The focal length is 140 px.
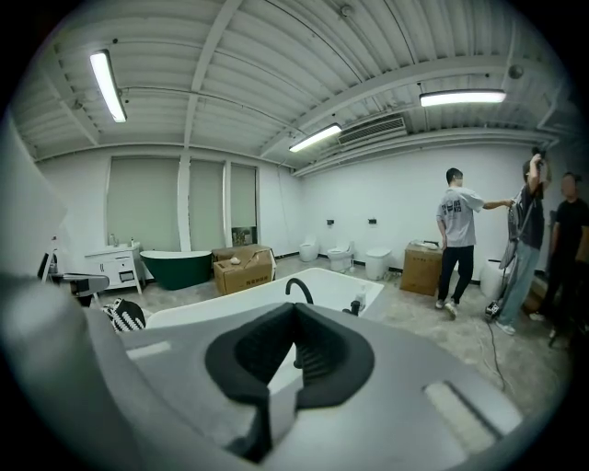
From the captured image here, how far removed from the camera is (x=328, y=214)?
3904mm

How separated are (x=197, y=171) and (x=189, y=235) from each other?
1.467 m

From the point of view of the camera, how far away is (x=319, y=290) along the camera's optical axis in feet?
4.535

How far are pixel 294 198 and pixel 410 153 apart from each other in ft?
10.951

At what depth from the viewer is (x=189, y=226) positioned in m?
2.513

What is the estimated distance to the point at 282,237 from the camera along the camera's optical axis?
4.148 meters

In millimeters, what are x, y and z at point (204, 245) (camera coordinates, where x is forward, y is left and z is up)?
(2841, 2074, -223)

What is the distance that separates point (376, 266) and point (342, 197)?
1982mm

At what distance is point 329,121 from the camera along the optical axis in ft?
6.998

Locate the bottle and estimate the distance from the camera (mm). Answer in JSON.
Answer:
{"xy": [360, 299], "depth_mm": 687}

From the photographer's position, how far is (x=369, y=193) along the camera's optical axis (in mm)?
2975

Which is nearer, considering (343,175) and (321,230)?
(343,175)

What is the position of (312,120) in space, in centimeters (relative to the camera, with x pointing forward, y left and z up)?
(187.5, -27.1, 188.0)

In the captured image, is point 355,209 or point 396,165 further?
point 355,209

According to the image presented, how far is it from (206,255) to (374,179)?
388.5 cm

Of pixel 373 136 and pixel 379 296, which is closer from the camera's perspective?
pixel 379 296

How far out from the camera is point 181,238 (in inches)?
94.83

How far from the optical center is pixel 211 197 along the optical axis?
289.0 centimetres
